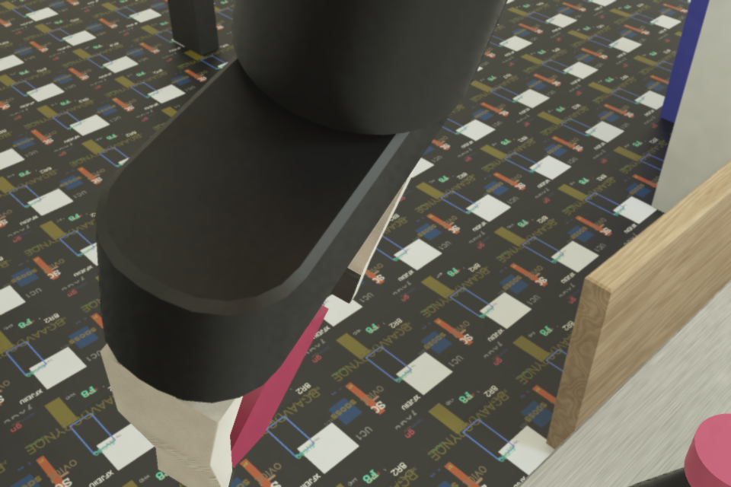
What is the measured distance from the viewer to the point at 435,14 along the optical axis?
0.471 feet

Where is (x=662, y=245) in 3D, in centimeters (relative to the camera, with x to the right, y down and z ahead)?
(49.2, 0.3, 137.6)

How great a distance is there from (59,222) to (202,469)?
79.54 inches

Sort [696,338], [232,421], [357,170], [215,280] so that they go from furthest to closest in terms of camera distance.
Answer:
1. [696,338]
2. [232,421]
3. [357,170]
4. [215,280]

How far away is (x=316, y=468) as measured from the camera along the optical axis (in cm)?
154.6

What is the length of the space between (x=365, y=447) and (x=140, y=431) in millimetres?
1401

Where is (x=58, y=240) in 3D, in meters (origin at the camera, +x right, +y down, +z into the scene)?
(-0.759, -0.008, 2.055)

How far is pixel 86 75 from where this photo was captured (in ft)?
8.866

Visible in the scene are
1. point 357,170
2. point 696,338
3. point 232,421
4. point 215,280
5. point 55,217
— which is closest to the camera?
point 215,280

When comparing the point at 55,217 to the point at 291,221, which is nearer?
the point at 291,221

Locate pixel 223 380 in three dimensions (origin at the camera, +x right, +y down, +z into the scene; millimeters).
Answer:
(-27, 26, 160)

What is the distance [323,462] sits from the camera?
5.107 feet

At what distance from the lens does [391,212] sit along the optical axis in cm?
29.4

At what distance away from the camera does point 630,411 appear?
1.754 feet

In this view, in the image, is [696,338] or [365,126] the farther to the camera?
[696,338]

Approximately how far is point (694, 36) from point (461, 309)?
43.59 inches

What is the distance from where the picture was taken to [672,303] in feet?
5.173

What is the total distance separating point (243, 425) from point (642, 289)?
1224 millimetres

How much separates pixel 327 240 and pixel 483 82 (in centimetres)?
261.4

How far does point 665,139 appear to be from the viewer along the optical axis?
95.63 inches

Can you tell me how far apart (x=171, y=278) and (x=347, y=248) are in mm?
48

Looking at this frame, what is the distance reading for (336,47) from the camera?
5.86 inches
